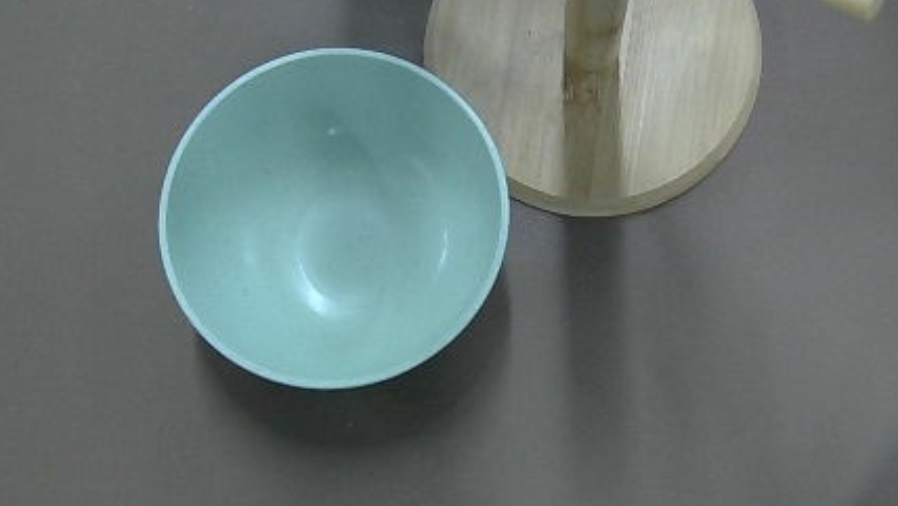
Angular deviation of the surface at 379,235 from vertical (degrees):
86
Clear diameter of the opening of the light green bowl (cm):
12.7
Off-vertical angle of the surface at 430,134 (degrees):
34
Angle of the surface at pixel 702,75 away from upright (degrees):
87
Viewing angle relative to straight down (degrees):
13
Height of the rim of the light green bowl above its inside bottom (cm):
4.9
